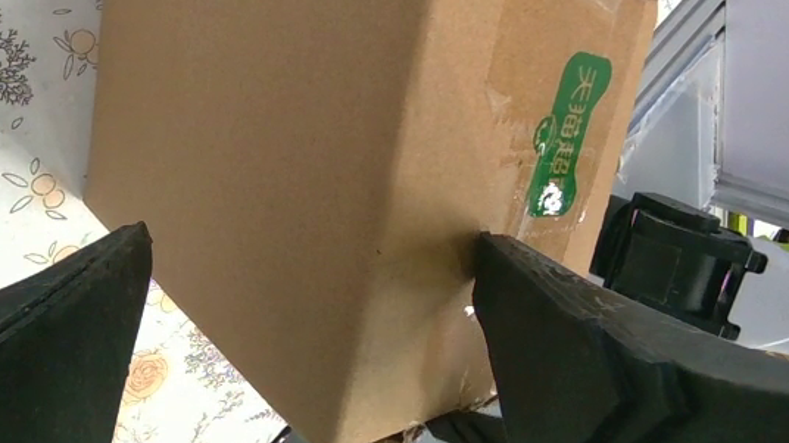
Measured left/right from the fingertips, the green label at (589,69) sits 6.8 cm to the right.
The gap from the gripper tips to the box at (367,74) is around 4.6 cm.
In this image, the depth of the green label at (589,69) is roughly 15.5 cm.
